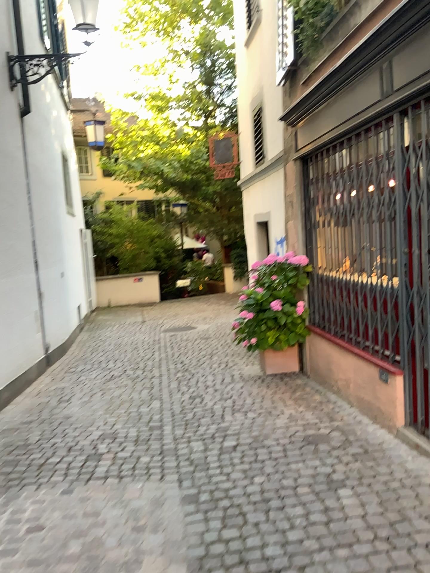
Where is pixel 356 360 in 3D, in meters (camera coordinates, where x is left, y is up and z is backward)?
(-1.14, -0.64, -3.83)

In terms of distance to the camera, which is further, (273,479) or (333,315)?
(333,315)

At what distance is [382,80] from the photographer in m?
3.01

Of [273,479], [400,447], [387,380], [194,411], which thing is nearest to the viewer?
[273,479]

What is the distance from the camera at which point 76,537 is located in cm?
237

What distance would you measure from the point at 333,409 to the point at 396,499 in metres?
1.43

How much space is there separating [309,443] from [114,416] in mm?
1777

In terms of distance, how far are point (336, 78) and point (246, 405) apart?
109 inches

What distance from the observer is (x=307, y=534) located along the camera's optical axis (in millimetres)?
2264

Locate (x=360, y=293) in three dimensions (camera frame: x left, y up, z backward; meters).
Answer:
(-1.14, -0.10, -3.71)

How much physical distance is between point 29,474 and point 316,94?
11.6 ft

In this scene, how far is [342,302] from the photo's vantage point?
13.4 ft

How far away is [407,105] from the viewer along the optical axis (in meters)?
2.87

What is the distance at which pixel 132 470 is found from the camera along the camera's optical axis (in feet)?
10.2

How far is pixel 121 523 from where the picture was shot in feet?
8.13

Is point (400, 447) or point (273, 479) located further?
point (400, 447)

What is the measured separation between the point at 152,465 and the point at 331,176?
2.69m

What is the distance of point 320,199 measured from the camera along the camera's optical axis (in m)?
4.41

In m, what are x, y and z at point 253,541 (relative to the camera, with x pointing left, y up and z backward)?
(-0.18, -1.23, -2.25)

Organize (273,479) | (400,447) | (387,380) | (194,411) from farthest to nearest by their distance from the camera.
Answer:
(194,411) > (387,380) > (400,447) > (273,479)

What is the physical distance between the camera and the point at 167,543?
7.51 ft

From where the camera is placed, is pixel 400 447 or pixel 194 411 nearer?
pixel 400 447

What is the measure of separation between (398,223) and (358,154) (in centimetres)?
76
